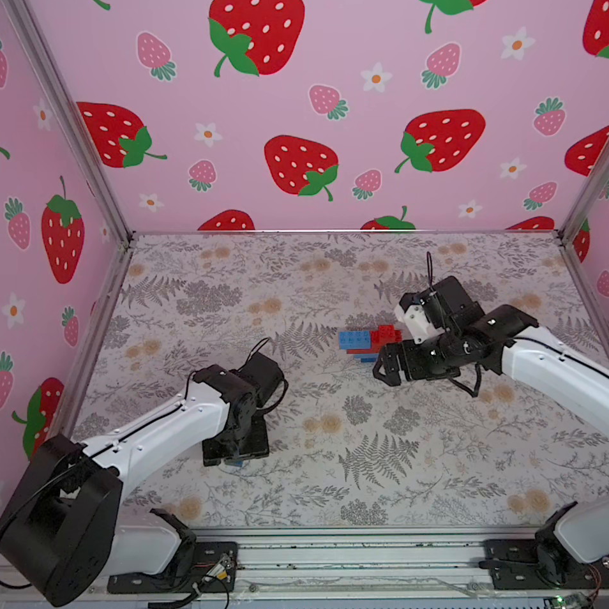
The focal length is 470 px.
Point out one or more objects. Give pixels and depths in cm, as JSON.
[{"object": "red 2x4 brick", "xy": [387, 335], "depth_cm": 92.4}, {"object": "aluminium front rail frame", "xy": [499, 579], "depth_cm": 73.9}]
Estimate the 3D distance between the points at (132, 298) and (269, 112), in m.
0.536
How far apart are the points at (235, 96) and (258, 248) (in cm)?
38.7
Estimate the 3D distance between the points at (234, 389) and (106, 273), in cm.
74.7
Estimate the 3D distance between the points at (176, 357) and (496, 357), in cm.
68.6
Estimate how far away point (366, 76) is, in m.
0.952
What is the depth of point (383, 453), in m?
0.874
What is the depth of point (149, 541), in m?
0.583
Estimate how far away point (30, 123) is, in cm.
90.3
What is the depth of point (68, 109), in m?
0.957
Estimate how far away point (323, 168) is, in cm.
112.6
